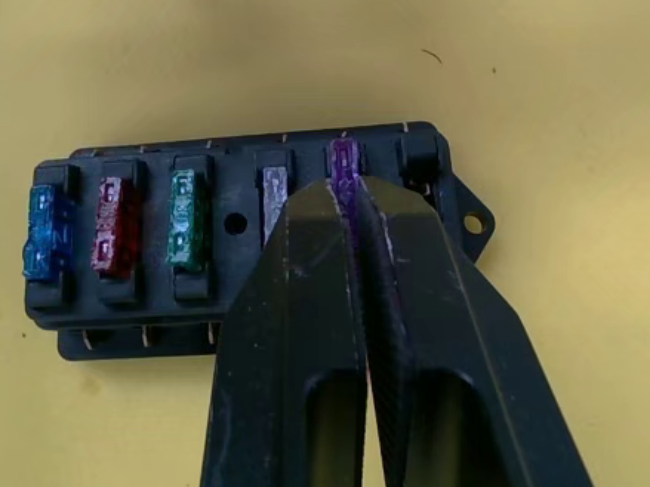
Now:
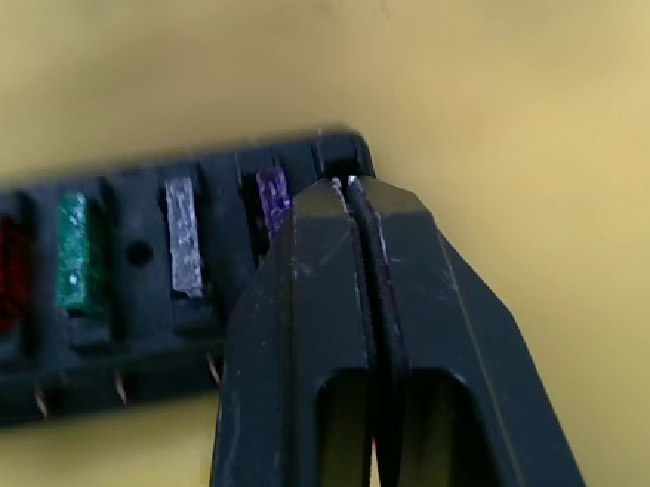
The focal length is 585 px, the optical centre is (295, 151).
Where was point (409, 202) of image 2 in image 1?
on the gripper
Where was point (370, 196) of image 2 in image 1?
on the gripper
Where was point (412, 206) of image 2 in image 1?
on the gripper
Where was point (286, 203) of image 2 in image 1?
hidden
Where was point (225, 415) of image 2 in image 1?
on the gripper
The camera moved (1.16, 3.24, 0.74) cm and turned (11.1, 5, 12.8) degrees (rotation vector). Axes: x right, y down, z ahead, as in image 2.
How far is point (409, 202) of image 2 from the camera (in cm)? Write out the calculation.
Same point in image 1: it moves with the camera, so can't triangulate
Depth ≈ 8.1 cm
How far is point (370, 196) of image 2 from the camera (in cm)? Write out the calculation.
Same point in image 1: it moves with the camera, so can't triangulate
Depth ≈ 8.2 cm
